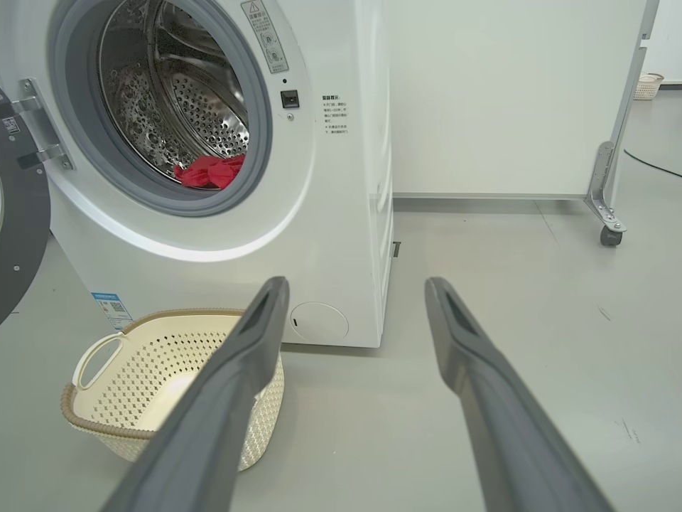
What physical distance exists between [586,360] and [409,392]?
1.075ft

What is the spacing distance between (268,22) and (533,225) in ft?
2.986

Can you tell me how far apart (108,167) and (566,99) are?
0.993m

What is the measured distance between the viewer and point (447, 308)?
0.332 ft

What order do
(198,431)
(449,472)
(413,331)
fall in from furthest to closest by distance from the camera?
1. (413,331)
2. (449,472)
3. (198,431)

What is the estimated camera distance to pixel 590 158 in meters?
0.929

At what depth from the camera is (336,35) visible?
390mm

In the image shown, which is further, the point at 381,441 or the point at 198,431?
the point at 381,441

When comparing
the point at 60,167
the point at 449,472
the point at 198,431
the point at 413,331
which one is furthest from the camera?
the point at 413,331

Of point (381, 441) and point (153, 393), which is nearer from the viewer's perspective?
point (381, 441)

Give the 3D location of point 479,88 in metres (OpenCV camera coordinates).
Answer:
(0.344, -0.416, 0.894)

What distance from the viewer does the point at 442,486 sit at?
45.6 centimetres

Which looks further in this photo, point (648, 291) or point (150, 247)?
point (648, 291)

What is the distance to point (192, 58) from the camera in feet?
2.584

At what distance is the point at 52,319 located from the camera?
2.819ft

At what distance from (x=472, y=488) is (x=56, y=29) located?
81.3 cm

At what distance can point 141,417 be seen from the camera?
57.0cm

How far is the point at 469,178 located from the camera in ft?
3.381

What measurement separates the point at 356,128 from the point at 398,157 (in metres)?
0.627

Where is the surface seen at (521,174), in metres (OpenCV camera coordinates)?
(0.503, -0.229, 0.993)

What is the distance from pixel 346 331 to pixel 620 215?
0.940 meters

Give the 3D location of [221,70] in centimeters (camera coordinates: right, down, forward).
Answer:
(-26.0, -40.1, 78.5)

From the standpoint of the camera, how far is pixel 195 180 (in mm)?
602
